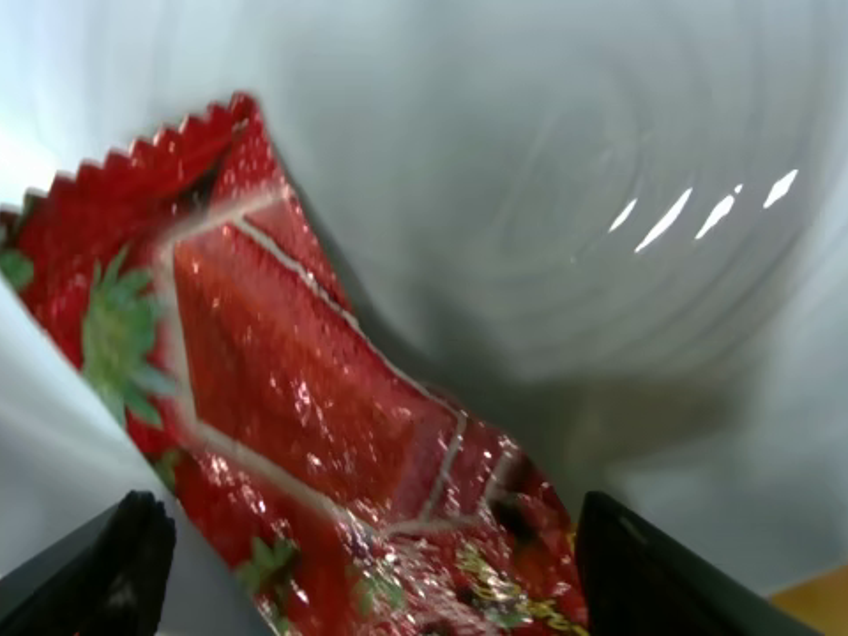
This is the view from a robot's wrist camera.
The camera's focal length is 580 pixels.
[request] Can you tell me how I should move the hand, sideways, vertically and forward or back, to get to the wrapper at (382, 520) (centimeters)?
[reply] 0.2 right, 1.1 up, 1.1 back
